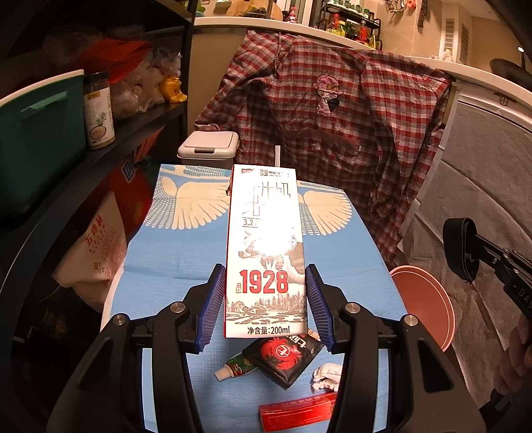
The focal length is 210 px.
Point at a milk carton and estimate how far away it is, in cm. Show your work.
Location: (266, 249)
Edges: (226, 251), (303, 251)
Size in the image = 303 - 226 = 77 px
Actual size ~ 4.7 cm
Distance from the camera = focal length * actual size / size in the image = 210 * 4.7 / 77 = 12.8 cm
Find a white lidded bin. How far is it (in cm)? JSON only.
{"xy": [209, 148], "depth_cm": 61.8}
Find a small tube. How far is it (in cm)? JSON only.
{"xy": [234, 364], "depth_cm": 19.4}
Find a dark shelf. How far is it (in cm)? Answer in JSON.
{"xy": [149, 123], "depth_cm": 42.7}
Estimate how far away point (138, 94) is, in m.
0.431
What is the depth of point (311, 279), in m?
0.108
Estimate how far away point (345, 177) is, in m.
0.723
